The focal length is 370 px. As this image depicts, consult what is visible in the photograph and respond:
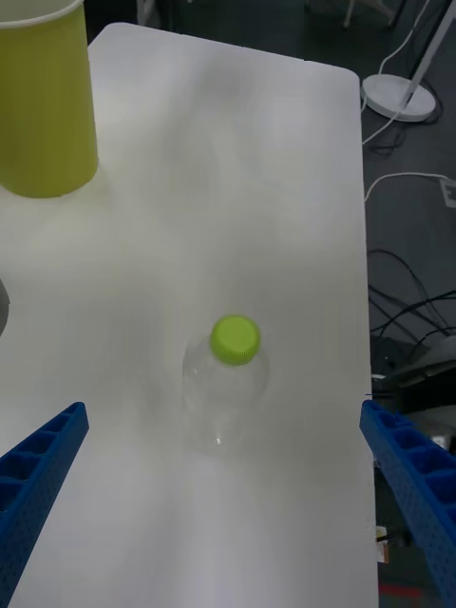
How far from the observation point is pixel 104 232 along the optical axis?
530 mm

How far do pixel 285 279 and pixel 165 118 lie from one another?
0.406 m

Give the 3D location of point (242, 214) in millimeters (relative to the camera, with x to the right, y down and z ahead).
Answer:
(25, -143, 580)

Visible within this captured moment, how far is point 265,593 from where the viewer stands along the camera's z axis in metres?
0.334

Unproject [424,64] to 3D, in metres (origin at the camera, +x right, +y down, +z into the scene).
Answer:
(1.057, -1.295, 1.978)

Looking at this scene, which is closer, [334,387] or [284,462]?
[284,462]

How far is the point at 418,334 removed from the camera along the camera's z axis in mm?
1430

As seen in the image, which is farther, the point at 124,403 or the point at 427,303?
the point at 427,303

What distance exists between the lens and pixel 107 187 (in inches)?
22.73

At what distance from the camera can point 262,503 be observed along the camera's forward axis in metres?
0.372

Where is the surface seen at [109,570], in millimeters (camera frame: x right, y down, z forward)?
(-104, 235, 329)

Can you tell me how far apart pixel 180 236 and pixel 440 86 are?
2.823 meters

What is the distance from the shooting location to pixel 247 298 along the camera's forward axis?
0.498 meters

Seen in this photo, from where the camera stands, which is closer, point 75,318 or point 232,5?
point 75,318

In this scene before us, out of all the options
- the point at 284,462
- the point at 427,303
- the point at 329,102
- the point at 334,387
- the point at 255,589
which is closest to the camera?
the point at 255,589

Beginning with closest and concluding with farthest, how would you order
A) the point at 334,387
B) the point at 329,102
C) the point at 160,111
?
the point at 334,387
the point at 160,111
the point at 329,102

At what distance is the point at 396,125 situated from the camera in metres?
2.181

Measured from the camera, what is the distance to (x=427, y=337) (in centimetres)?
141.5

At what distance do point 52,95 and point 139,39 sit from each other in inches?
21.40

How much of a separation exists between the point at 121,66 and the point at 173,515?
830 mm

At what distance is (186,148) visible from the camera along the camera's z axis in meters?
0.650

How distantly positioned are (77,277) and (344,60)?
2857 mm

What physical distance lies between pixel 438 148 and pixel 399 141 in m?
0.226
